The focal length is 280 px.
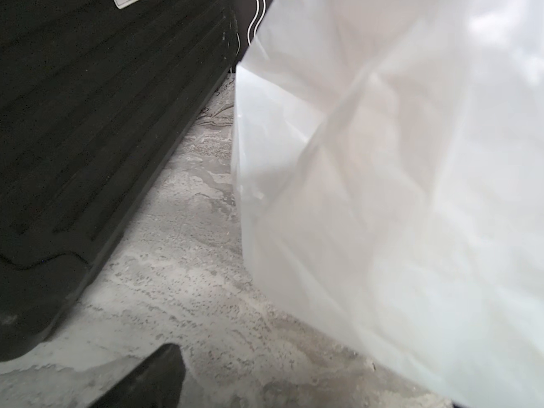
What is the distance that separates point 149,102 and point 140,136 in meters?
0.022

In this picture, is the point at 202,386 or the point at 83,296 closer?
the point at 202,386

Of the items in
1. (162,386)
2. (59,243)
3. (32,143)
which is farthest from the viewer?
(59,243)

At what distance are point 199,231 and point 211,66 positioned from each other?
16.0 centimetres

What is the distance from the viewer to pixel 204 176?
0.237 metres

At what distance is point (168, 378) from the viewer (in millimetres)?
95

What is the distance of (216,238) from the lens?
0.664ft

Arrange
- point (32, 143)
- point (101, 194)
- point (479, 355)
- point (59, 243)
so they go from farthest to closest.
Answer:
1. point (101, 194)
2. point (59, 243)
3. point (32, 143)
4. point (479, 355)

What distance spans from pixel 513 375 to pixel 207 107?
0.296 meters

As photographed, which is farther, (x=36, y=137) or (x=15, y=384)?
(x=15, y=384)

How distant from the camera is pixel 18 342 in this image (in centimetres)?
15.2

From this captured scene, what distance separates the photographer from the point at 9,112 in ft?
0.415

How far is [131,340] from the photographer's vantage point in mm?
170

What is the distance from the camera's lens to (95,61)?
15.8cm

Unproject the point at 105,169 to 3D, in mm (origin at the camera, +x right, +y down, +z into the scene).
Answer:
(-93, -19, 177)

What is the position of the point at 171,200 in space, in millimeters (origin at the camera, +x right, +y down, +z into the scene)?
(-73, -3, 225)

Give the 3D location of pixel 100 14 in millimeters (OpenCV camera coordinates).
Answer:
(-86, -91, 158)

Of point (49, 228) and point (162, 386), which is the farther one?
point (49, 228)

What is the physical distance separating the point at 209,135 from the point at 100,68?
4.37 inches

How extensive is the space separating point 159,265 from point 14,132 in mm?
97

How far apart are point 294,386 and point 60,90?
0.172 m

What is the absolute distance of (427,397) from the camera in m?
0.129

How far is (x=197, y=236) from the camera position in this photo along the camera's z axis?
0.205 m
